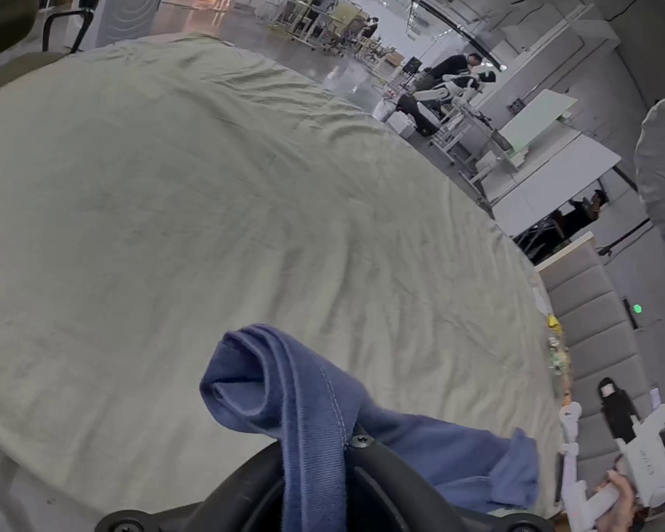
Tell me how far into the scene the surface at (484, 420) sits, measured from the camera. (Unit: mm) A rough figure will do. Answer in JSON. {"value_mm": 370}
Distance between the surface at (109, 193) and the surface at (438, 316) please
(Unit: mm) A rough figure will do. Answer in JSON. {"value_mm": 507}
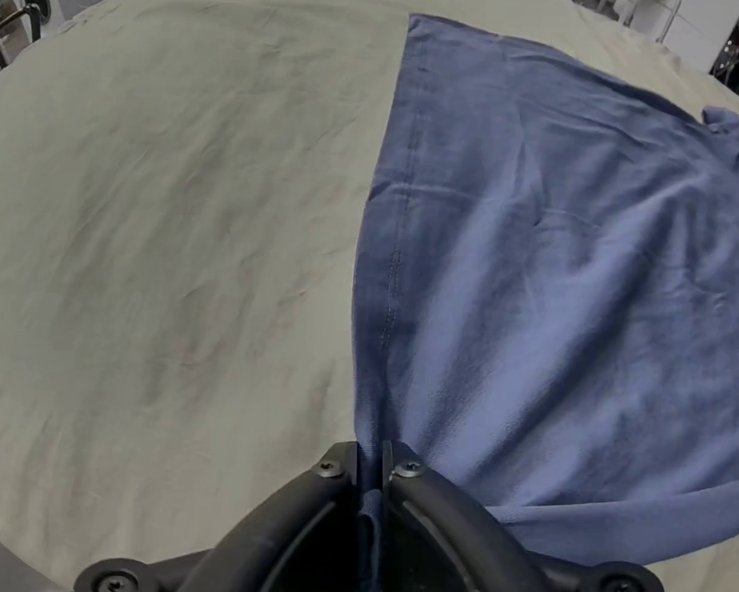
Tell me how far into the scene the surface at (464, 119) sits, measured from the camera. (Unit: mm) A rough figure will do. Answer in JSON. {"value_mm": 211}
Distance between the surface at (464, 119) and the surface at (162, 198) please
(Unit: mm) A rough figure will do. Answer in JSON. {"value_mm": 194}
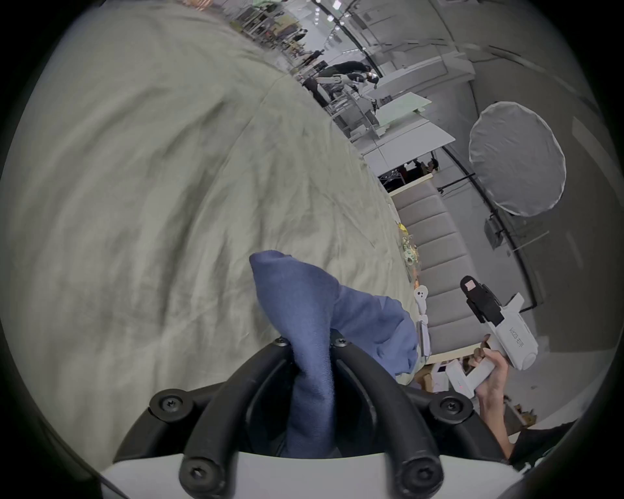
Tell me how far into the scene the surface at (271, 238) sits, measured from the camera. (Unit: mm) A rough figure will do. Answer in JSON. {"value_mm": 177}
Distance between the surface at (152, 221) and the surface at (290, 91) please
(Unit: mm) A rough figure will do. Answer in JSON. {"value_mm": 596}
